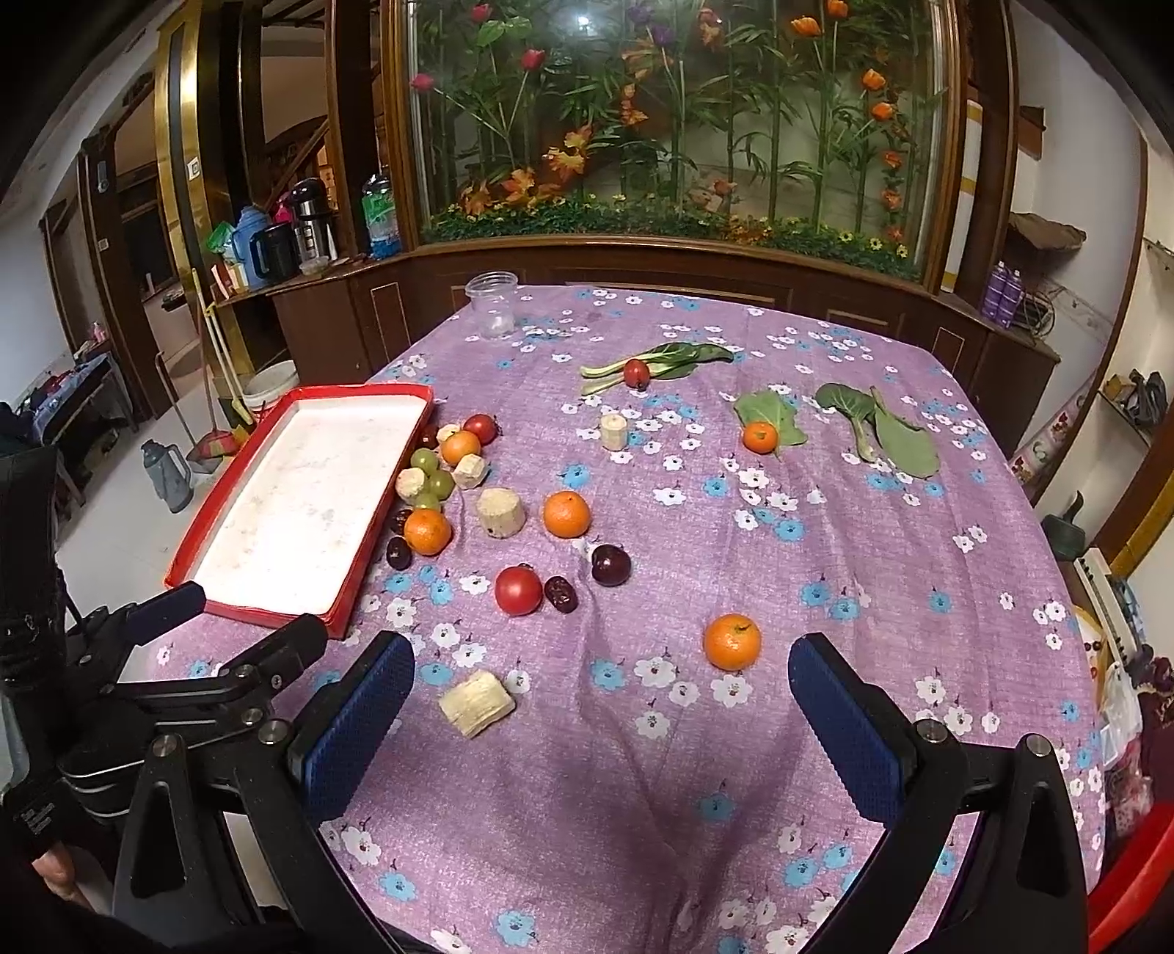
- Is the red tomato near column 518, row 591 too wide relative to a 4.9 centimeters gripper opening? Answer yes or no.
= No
- Moving the lone orange near column 732, row 643 toward the red tomato near column 518, row 591: is that a move to the left or to the right in this view?
= left
- Given the location of the lone orange near column 732, row 643, what camera-frame translation (left/right, up/down, forward/back) would bring the pale chunk near column 475, row 703 to it? In centimetres, please. Positive means right and up and forward.
= [+14.8, +2.8, +2.5]
- The red tomato near column 518, row 591 needs to end up where the dark plum near column 611, row 563 is; how far left/right, up/down and forward/back should it go by the camera's axes? In centimetres, please. Count right and up and forward as positive.
= [+6.1, +1.6, +2.0]
